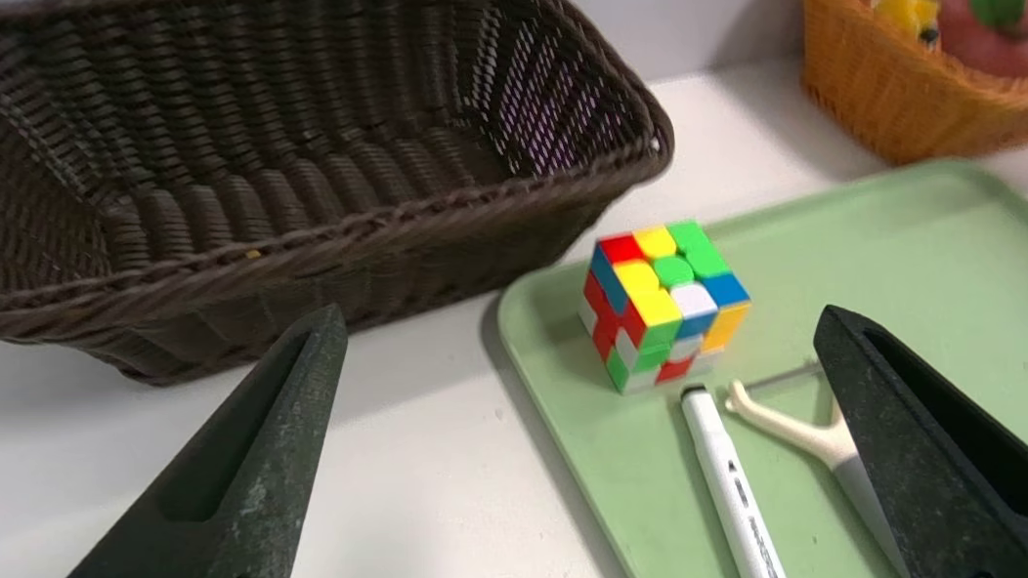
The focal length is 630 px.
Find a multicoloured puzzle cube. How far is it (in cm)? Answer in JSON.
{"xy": [666, 303], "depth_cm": 27.8}
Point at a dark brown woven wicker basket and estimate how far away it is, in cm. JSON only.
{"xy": [210, 163], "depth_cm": 36.6}
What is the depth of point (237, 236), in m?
0.343
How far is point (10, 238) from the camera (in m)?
0.251
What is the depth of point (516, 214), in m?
0.254
